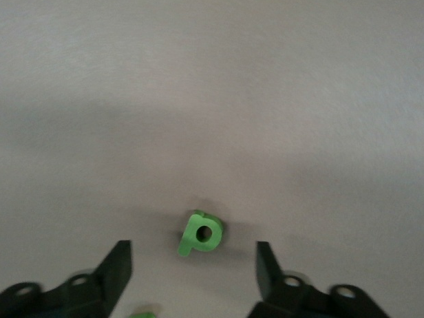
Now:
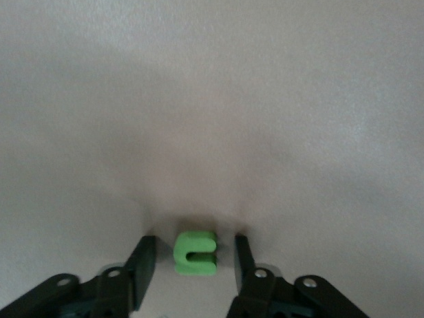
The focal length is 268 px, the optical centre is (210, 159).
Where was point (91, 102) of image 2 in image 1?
[40, 243]
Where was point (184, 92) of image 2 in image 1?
[97, 223]
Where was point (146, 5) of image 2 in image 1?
[55, 174]
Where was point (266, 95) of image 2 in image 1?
[153, 212]
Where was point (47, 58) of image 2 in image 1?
[4, 223]
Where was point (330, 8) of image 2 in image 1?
[176, 144]
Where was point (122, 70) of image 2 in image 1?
[53, 218]
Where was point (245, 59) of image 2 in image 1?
[130, 192]
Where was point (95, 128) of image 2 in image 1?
[47, 260]
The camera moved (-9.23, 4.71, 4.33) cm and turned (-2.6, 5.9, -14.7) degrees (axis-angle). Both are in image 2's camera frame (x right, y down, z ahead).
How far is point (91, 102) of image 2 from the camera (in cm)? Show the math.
In image 1: (40, 243)
Lens distortion: small
Corrected for the turn = (40, 243) rotated by (2.6, -5.9, 14.7) degrees = (-15, 184)
Disparity in x = -15 − 91 = -106 px
Pixels from centre = -15 − 210 = -225 px
Depth = (focal length × move right − pixels from centre × move ahead) / disparity = (268 × (-9.23) − (-225) × 4.33) / (-106) = (-2473.64 − (-974.25)) / (-106) = -1499.39 / (-106) = 14.1 cm
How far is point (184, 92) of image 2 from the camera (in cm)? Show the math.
In image 1: (97, 223)
Lens distortion: small
Corrected for the turn = (97, 223) rotated by (2.6, -5.9, 14.7) degrees = (52, 178)
Disparity in x = 52 − 184 = -132 px
Pixels from centre = 52 − 210 = -158 px
Depth = (focal length × move right − pixels from centre × move ahead) / disparity = (268 × (-9.23) − (-158) × 4.33) / (-132) = (-2473.64 − (-684.14)) / (-132) = -1789.5 / (-132) = 13.6 cm
